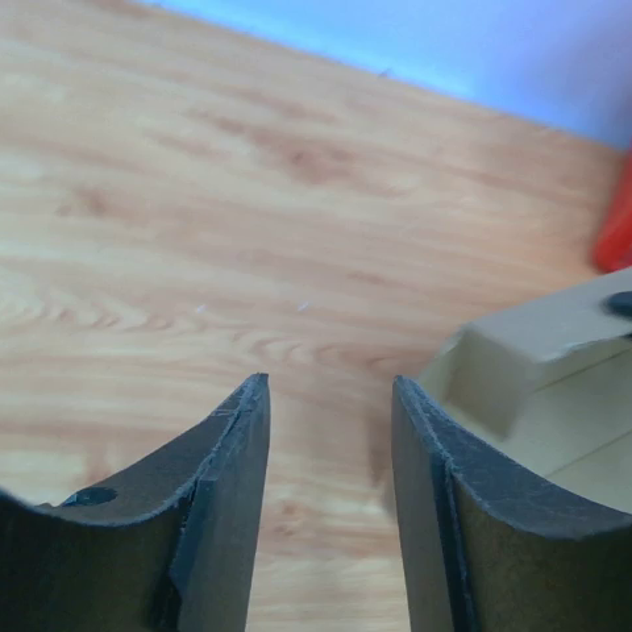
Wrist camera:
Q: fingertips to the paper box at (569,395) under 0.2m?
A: no
